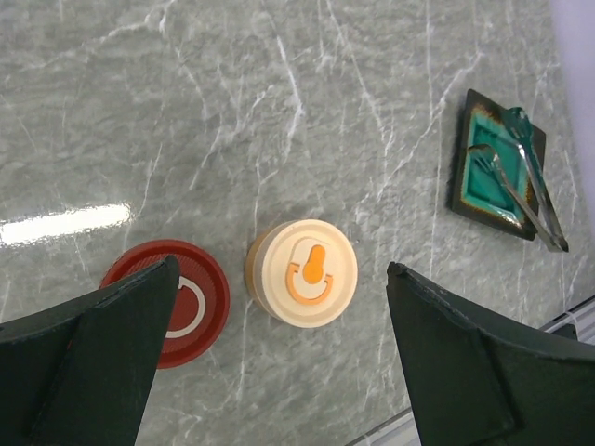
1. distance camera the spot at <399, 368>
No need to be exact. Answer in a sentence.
The depth of the spot at <399, 368> is 52 cm.
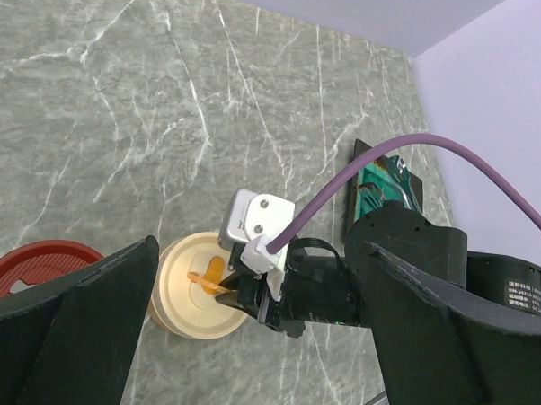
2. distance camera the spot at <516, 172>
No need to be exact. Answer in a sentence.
The depth of the spot at <516, 172> is 79 cm.
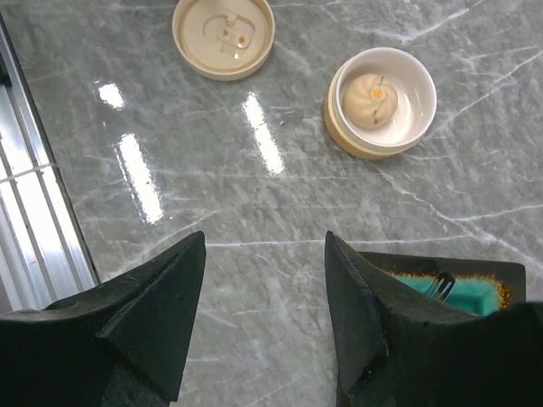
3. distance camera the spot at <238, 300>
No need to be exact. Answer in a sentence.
The depth of the spot at <238, 300> is 40 cm.
